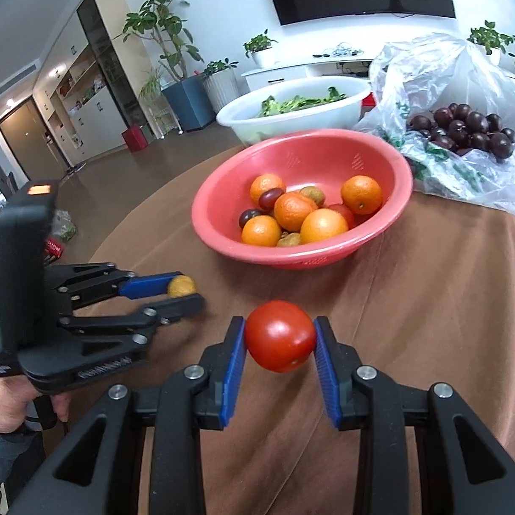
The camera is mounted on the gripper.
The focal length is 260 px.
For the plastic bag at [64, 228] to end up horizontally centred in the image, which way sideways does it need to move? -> right
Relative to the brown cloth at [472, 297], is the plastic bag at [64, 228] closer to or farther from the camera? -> farther
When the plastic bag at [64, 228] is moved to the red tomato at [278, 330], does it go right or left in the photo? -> right
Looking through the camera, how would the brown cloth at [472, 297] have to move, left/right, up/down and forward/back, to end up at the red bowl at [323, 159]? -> left: 3.8 inches, then up: 5.6 inches, then forward: 4.8 inches
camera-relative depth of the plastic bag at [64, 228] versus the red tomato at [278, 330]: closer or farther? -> farther
